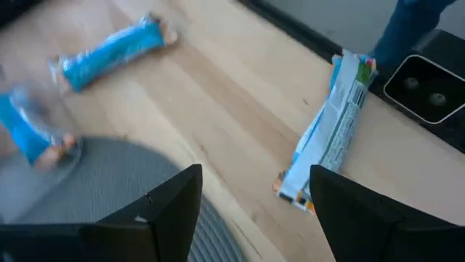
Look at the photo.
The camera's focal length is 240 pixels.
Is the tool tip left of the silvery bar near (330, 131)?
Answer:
Yes
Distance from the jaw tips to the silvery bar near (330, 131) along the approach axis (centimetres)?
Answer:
5.6 centimetres
